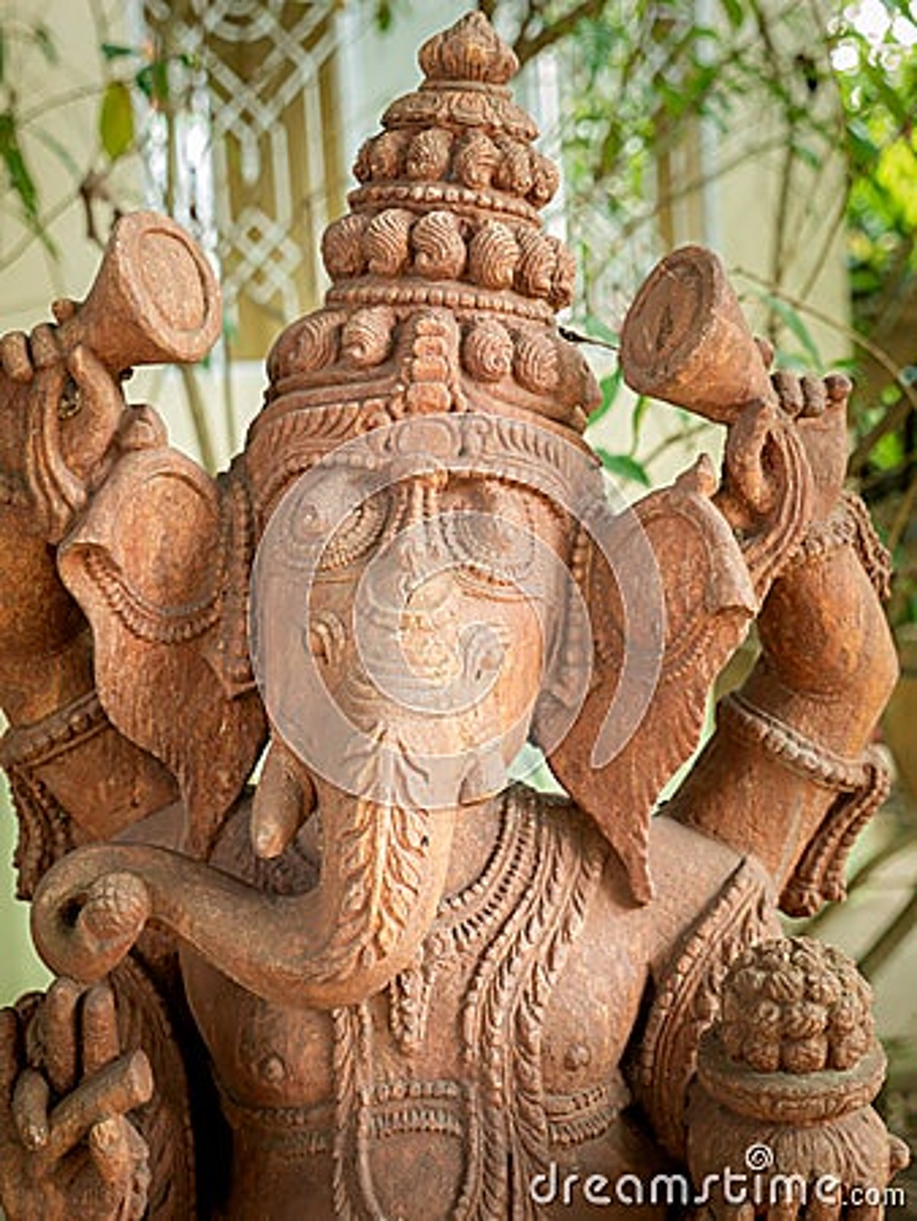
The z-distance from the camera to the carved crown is 5.4 feet.
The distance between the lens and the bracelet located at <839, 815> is 5.8 feet.
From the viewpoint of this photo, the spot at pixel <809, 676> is 5.6 feet away.
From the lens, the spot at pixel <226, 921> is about 5.0 feet away.
